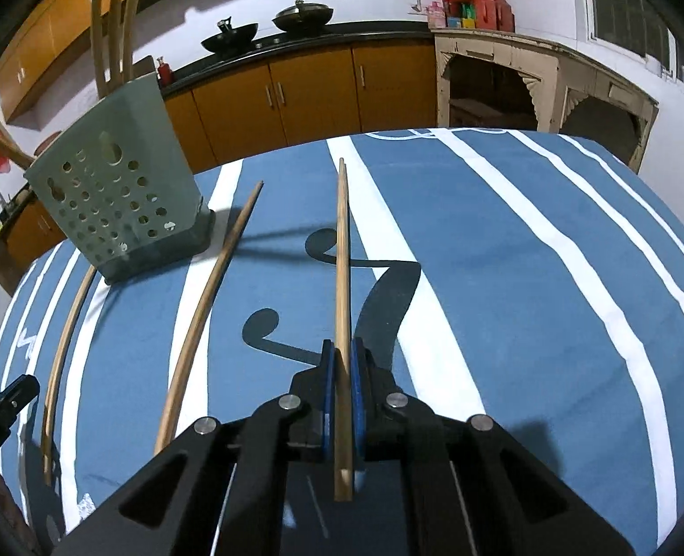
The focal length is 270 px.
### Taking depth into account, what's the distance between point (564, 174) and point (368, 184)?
23.7 centimeters

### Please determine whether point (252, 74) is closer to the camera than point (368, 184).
no

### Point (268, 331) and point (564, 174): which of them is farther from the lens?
point (564, 174)

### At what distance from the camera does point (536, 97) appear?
49.1 centimeters

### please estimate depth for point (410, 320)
13.8 centimeters

